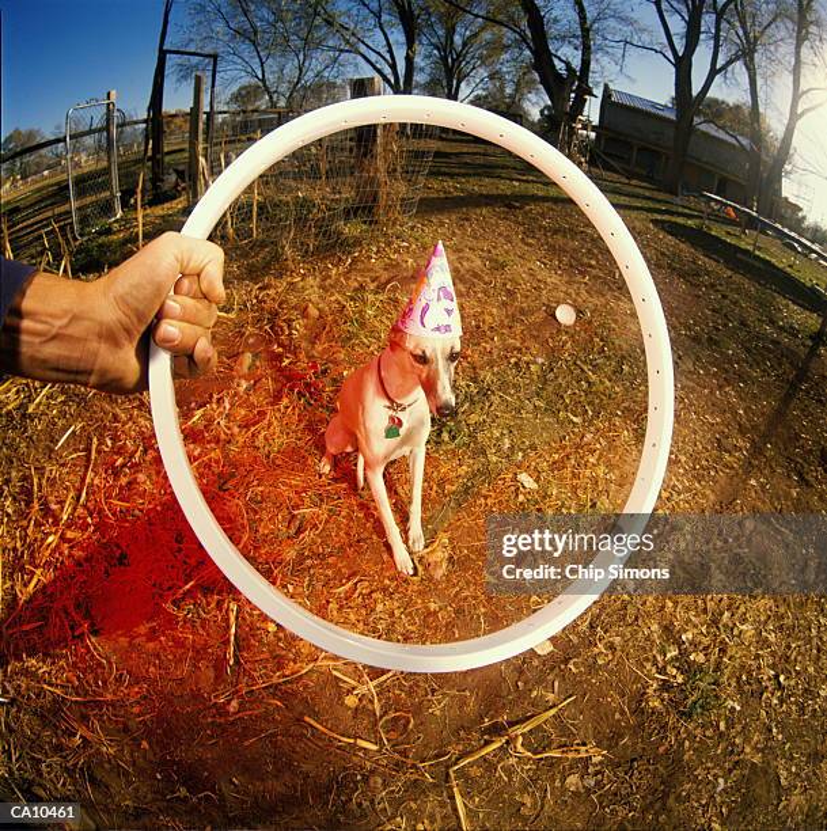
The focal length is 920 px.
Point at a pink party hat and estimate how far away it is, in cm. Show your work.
Pixel: (433, 302)
Edges: (428, 337), (442, 241)
Size in pixels = √((442 - 428)² + (337 - 241)²) = 97 px
True size ≈ 17.3 cm
Distance = focal length × true size / size in pixels = 920 × 17.3 / 97 = 164.1 cm
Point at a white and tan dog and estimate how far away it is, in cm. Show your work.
Pixel: (401, 399)
Edges: (398, 568), (442, 245)
Size in pixels = √((442 - 398)² + (568 - 245)²) = 326 px
True size ≈ 60.1 cm
Distance = focal length × true size / size in pixels = 920 × 60.1 / 326 = 169.6 cm
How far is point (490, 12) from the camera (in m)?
1.921
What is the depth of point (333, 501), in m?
1.969
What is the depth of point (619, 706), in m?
1.850
